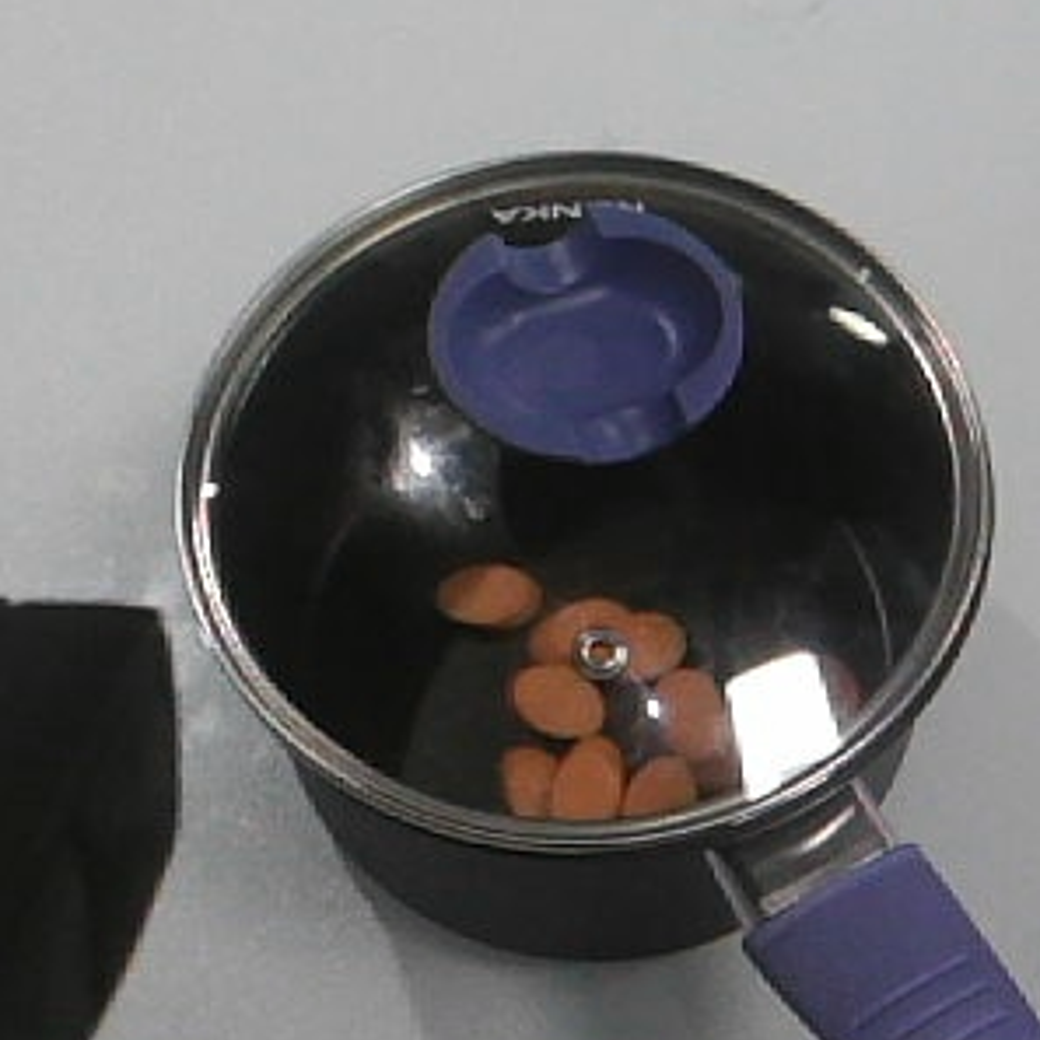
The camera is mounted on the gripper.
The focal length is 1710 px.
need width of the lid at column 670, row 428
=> 17.3 centimetres
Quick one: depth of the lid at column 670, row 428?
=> 32.8 centimetres
